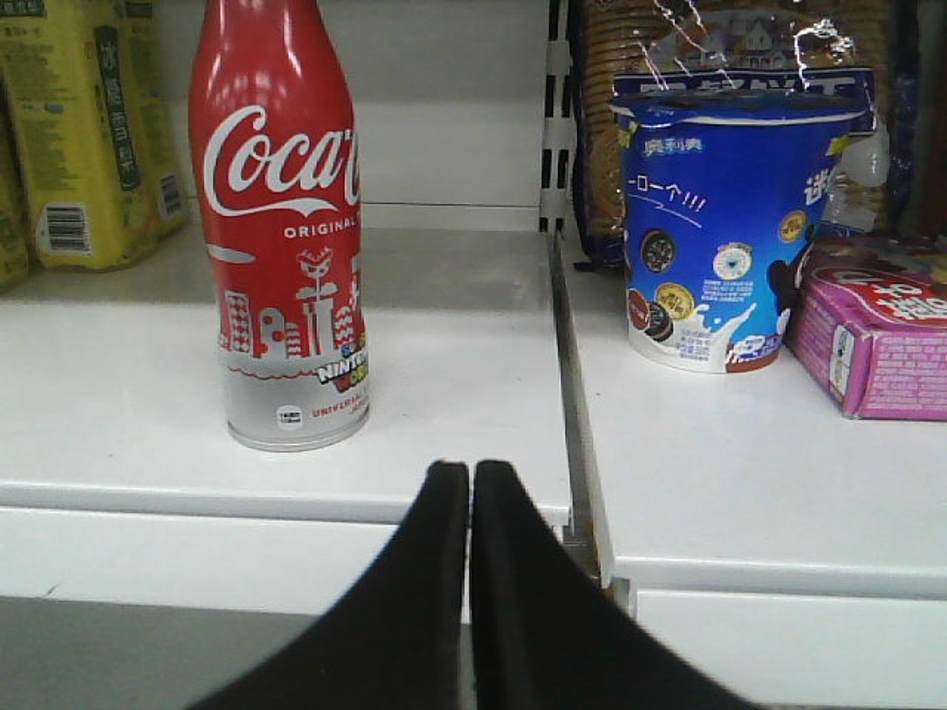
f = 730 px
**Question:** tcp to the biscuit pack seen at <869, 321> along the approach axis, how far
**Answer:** About 151 mm along the axis.

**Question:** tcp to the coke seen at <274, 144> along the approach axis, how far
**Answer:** About 119 mm along the axis.

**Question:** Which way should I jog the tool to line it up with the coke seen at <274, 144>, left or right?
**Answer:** My answer: left.

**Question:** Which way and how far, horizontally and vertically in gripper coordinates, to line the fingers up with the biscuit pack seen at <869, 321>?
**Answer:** Shift 148 mm to the right and 23 mm down.

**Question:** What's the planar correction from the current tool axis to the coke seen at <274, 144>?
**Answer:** In gripper coordinates, pointing the fingers straight at the coke seen at <274, 144> calls for a shift of 57 mm to the left and 46 mm up.

